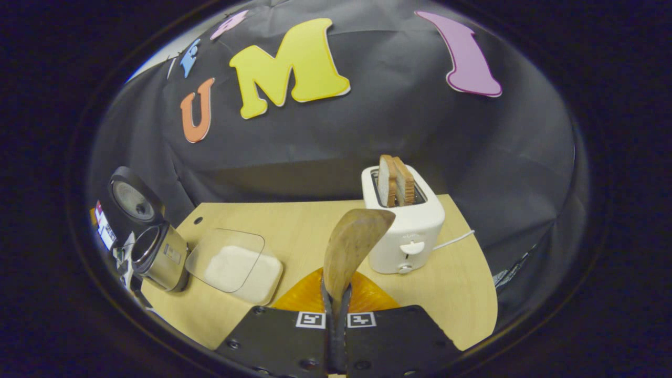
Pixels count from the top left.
### pixel 290,155 or pixel 342,205 nearer to camera
Reply in plain English.
The nearer to the camera, of pixel 290,155 and pixel 342,205, is pixel 290,155.

### quick check: pixel 334,195 or pixel 405,212 closer to cam? Reply in plain English.
In the depth comparison of pixel 334,195 and pixel 405,212, the closer one is pixel 405,212.

### How far does pixel 215,209 lie from the point of view of this shot (millimetres)? Reply in plain English.
The distance between the lens and pixel 215,209 is 649 mm.

### how much behind pixel 423,156 is pixel 329,196
[millimetres] Reply in plain English.
The front-to-back separation from pixel 423,156 back to pixel 329,196 is 175 mm.

### How far does pixel 342,205 sit from pixel 405,212 (millimetres)? Reply in plain English.
The actual distance between pixel 405,212 and pixel 342,205 is close to 315 mm.

